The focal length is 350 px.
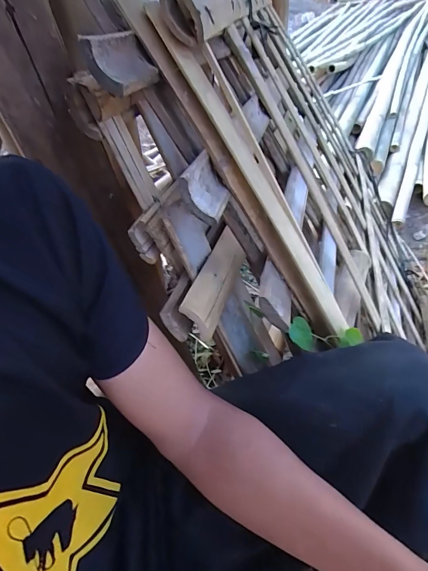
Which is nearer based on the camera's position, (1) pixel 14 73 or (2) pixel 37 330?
(2) pixel 37 330

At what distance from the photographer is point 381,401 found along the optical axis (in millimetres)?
292

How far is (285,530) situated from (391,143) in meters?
2.094

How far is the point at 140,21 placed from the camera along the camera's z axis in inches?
12.02

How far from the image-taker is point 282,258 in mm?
382

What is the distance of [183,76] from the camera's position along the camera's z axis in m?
0.316

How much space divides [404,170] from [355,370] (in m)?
1.764

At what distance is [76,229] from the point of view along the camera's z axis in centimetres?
23.5

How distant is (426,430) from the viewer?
0.944 ft

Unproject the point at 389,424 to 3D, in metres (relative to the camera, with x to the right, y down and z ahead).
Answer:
(0.142, 0.112, 0.285)

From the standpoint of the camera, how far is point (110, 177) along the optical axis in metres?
0.467

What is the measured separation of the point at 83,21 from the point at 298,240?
0.314 m

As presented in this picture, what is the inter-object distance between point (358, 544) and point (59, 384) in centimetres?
22.5

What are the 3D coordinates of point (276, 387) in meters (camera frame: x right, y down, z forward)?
(0.065, 0.107, 0.369)

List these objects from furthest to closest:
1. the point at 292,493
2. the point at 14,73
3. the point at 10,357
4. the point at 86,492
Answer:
the point at 14,73
the point at 86,492
the point at 292,493
the point at 10,357

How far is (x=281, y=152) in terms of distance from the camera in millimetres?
656

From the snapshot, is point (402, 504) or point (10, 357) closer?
point (10, 357)

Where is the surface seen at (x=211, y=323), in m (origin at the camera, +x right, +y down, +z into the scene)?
(-0.003, 0.039, 0.355)

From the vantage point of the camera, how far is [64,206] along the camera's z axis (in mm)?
231

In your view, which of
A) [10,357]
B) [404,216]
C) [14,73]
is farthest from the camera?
[404,216]

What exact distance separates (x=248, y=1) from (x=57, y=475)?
0.701m

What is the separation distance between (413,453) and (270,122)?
543 millimetres
